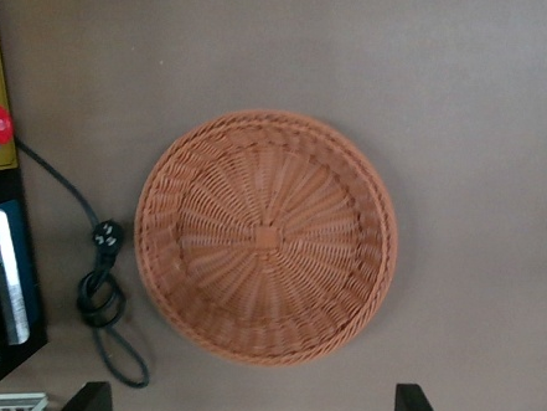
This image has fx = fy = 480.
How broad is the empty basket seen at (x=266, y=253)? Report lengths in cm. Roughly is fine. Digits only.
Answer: 29
